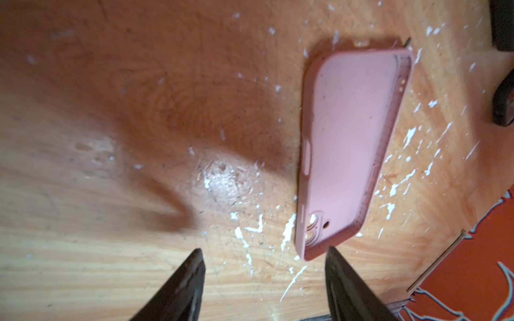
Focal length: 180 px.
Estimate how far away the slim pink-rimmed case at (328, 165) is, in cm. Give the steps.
True size ≈ 14.2 cm
Edge pixels: (300, 256), (366, 50)
Size in pixels = √((366 - 300)² + (256 - 50)²) = 216 px
Depth = focal length · true size / size in pixels = 180 · 14.2 / 216 = 11.8 cm
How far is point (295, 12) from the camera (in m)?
0.080
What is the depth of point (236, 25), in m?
0.073
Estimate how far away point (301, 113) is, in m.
0.104
